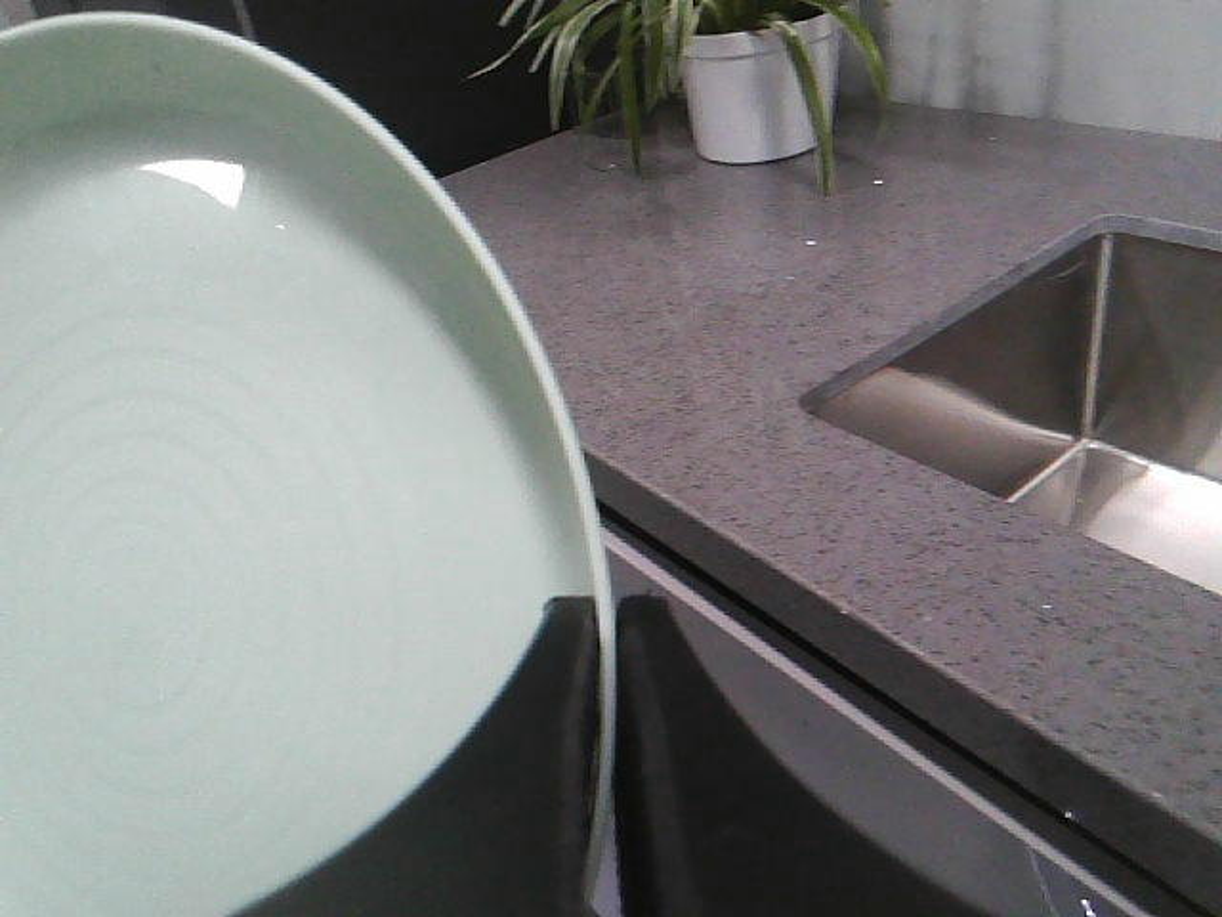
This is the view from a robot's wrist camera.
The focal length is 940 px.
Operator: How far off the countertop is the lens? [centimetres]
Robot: about 31.9 cm
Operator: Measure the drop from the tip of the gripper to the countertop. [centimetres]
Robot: about 23.0 cm
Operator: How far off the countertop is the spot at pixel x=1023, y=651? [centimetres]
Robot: about 0.0 cm
